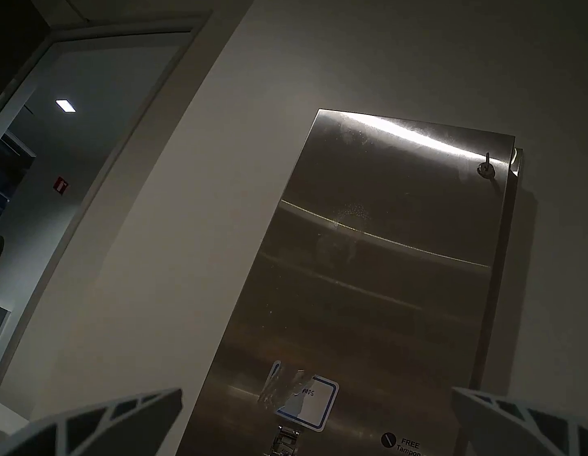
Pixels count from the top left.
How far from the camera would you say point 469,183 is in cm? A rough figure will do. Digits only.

52

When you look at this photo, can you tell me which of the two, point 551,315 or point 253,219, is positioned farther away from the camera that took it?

point 253,219

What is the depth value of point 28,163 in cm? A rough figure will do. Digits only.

396

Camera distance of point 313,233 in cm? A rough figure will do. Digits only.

54

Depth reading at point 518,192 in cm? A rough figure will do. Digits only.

56

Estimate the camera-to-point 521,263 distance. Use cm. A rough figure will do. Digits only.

50

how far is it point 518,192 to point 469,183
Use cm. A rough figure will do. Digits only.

10

